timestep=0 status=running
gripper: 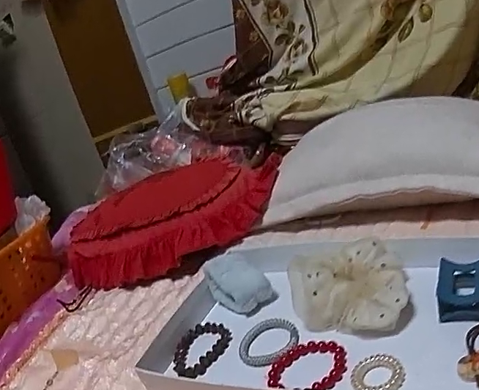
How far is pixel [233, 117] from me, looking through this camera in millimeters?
1125 mm

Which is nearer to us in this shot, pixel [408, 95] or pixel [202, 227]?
pixel [202, 227]

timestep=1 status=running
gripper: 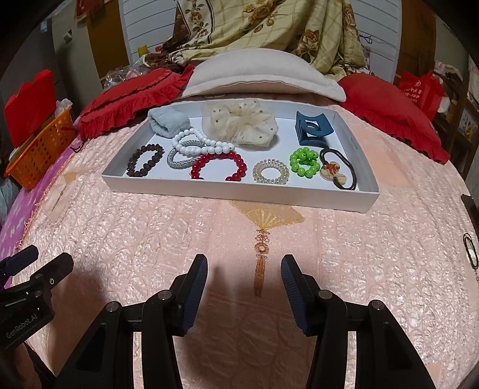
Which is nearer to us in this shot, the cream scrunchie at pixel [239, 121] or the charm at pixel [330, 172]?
the charm

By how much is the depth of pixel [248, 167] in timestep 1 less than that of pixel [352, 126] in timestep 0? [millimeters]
409 mm

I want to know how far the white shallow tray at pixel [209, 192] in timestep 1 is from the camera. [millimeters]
188 mm

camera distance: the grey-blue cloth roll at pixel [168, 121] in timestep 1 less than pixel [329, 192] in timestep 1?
no

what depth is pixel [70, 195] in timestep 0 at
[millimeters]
1933 mm

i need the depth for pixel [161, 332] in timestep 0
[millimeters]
434 mm

